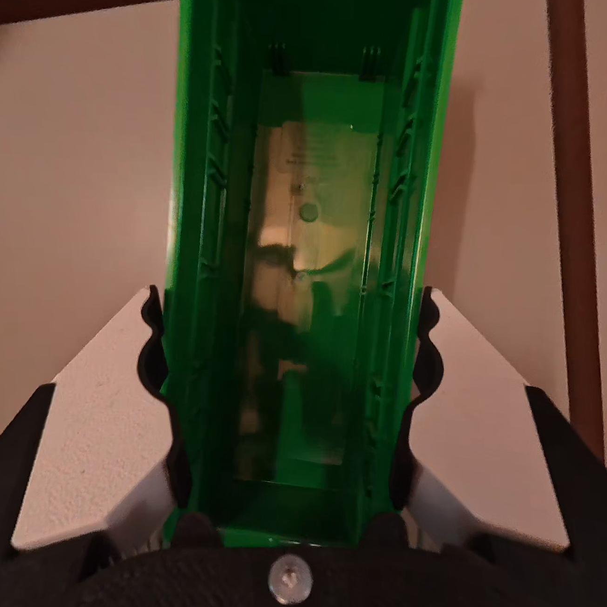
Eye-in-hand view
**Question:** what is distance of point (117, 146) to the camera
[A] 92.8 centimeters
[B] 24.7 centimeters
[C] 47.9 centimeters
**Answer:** [B] 24.7 centimeters

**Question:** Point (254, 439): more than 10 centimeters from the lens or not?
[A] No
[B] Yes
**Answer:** [B] Yes

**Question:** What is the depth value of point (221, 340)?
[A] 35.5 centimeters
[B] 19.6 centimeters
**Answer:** [B] 19.6 centimeters

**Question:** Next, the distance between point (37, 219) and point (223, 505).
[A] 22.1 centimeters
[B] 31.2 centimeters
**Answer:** [A] 22.1 centimeters

